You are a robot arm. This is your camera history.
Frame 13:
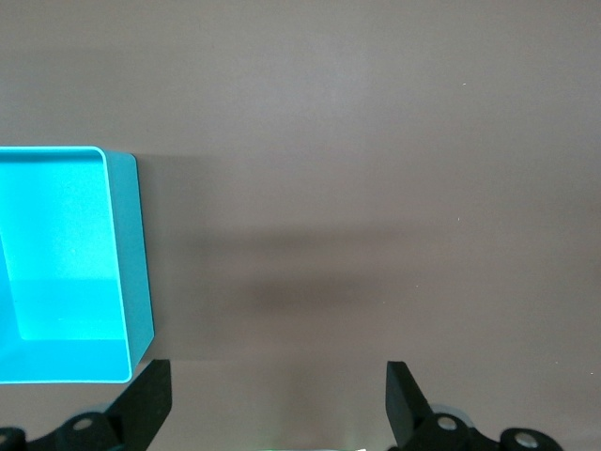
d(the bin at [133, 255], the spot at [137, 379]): 0.417 meters.
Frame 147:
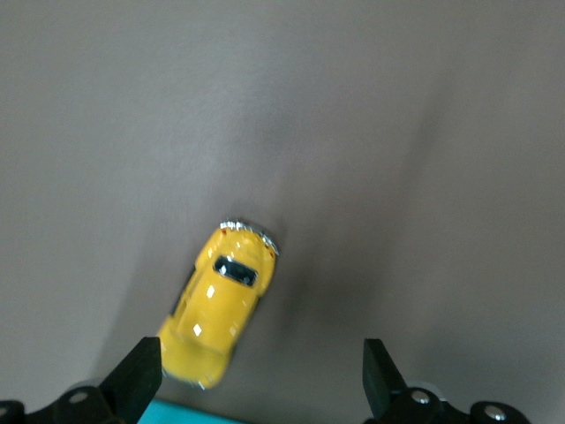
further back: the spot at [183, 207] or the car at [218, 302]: The spot at [183, 207].
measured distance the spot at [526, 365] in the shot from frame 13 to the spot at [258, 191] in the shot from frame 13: 0.525 meters.
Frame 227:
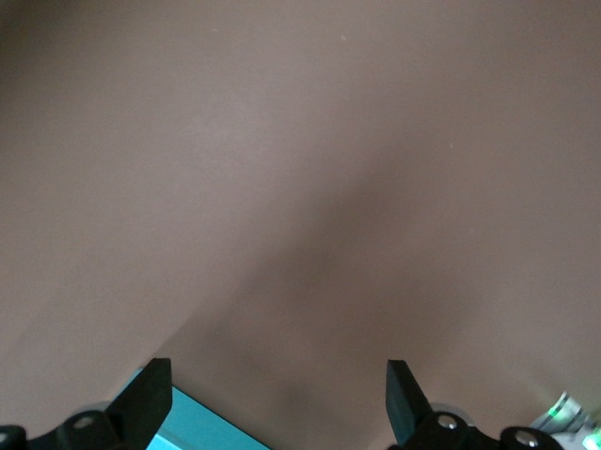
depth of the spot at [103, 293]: 0.482 meters.
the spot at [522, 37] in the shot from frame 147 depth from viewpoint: 0.207 meters.
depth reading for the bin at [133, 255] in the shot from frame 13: 0.507 meters.
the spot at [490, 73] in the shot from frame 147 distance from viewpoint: 0.209 meters.
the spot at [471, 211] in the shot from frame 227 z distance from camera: 0.501 meters.
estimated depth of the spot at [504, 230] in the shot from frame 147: 0.223 meters.
